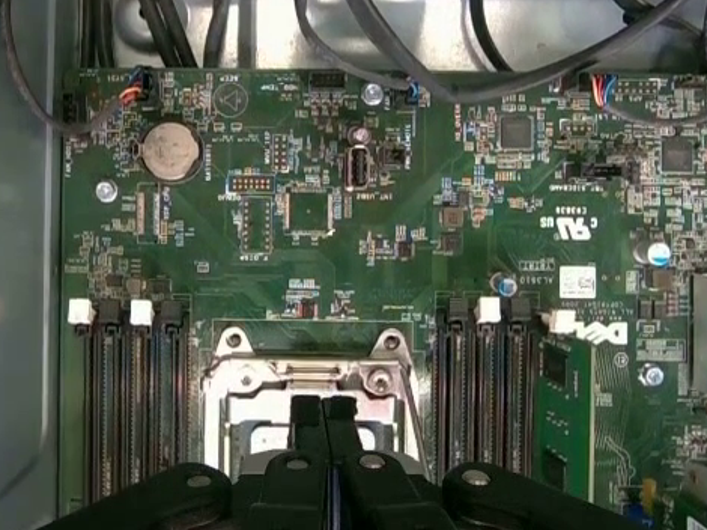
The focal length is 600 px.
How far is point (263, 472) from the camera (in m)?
0.11
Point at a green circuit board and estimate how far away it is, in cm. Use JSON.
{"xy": [291, 207], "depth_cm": 21.3}
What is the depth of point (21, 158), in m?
0.19
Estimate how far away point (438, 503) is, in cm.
10.3
